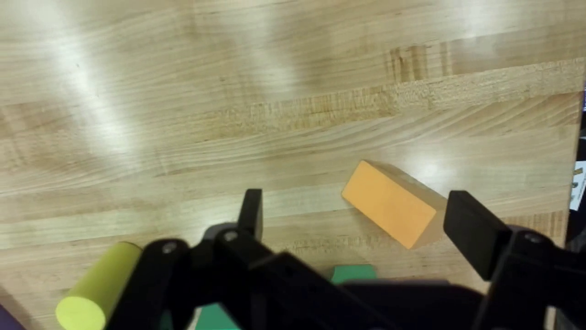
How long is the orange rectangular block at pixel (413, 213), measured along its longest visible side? 90 millimetres
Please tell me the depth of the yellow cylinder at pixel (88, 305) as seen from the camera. 250 millimetres
